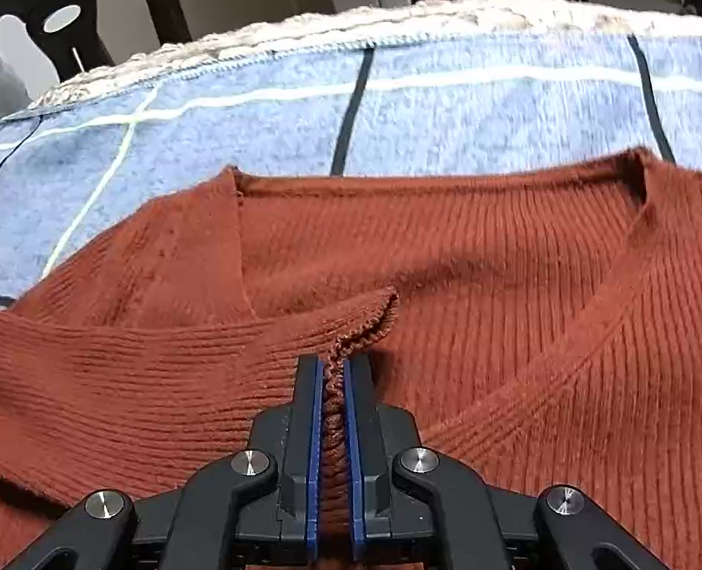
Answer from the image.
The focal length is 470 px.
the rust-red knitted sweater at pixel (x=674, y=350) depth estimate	12 centimeters
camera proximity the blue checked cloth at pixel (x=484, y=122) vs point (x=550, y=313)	Point (x=550, y=313)
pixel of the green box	Not in view
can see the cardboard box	False
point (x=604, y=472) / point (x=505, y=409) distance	3 centimeters
